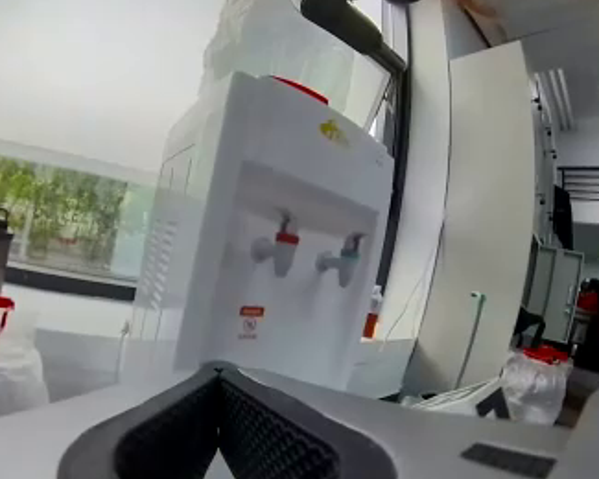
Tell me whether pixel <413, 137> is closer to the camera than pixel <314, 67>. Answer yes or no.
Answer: No.
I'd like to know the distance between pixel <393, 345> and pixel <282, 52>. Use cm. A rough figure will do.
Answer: The straight-line distance between pixel <393, 345> and pixel <282, 52> is 117 centimeters.
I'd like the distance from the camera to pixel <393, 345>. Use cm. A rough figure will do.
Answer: Pixel <393, 345> is at a depth of 119 centimeters.
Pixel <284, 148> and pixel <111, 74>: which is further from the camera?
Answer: Of pixel <284, 148> and pixel <111, 74>, the more remote from the camera is pixel <111, 74>.
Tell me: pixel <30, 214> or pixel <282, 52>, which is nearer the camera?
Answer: Of pixel <282, 52> and pixel <30, 214>, the one nearer the lens is pixel <282, 52>.
